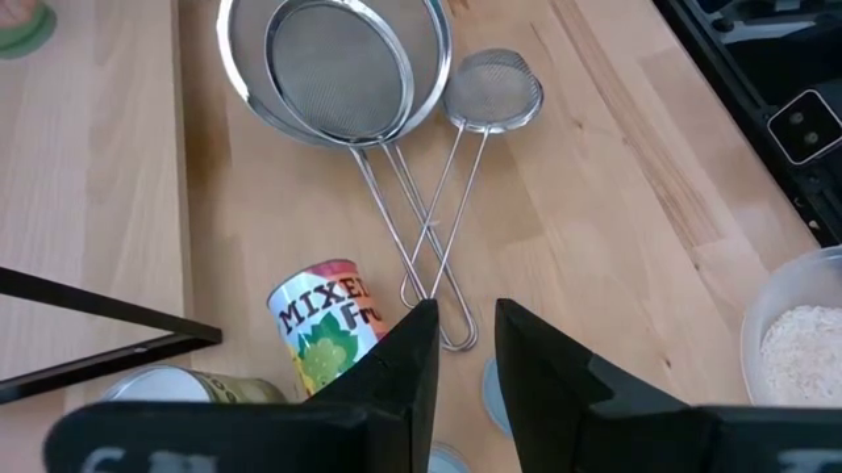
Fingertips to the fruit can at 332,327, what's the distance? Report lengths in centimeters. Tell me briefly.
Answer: roughly 16.0 cm
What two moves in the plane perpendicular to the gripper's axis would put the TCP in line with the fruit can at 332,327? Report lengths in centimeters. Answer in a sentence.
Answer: Go 6.5 cm left and 7.9 cm down.
